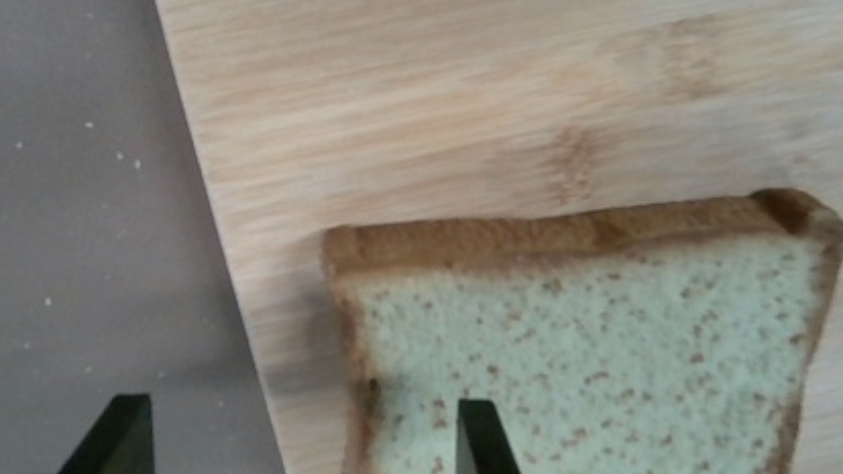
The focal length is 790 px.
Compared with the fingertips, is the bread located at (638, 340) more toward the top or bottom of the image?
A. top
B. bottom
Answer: A
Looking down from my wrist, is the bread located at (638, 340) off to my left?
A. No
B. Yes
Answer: A
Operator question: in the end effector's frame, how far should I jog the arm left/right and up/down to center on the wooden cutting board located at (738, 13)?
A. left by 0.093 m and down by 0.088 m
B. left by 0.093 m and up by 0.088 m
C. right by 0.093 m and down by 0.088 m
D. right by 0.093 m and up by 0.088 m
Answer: D
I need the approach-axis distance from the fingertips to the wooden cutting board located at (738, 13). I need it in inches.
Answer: 0.6 in
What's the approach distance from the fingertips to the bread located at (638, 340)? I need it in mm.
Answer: 14 mm
